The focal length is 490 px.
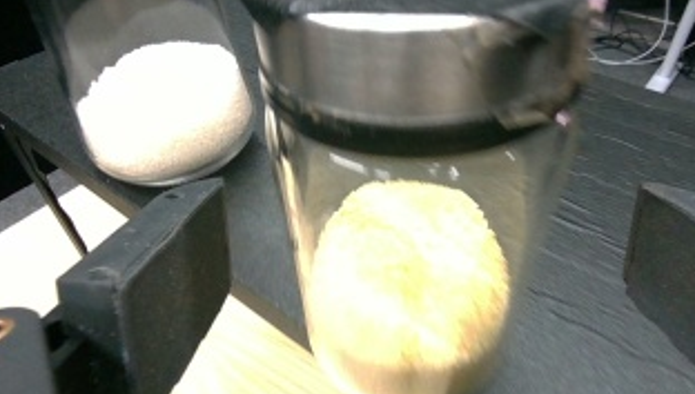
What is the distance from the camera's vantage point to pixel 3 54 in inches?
43.24

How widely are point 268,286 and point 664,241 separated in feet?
0.375

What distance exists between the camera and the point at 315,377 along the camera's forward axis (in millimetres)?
363

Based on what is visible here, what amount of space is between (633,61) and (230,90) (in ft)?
6.731

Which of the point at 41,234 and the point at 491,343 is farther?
the point at 41,234

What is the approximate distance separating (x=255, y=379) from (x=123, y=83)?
266 millimetres

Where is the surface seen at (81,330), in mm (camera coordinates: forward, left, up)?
(66, 34, -17)

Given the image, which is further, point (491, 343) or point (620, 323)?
point (620, 323)

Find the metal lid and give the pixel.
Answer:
(406, 70)

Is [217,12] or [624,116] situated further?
[624,116]

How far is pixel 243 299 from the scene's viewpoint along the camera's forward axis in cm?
16.9

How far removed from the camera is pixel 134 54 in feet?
0.509

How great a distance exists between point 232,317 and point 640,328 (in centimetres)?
32.4

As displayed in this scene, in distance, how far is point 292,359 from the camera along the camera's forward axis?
374mm

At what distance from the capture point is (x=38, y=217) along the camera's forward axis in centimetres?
49.8

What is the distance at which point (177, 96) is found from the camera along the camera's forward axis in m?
0.167

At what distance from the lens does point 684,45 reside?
1609 millimetres

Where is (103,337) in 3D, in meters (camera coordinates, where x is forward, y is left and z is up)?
(0.066, 0.031, -0.018)
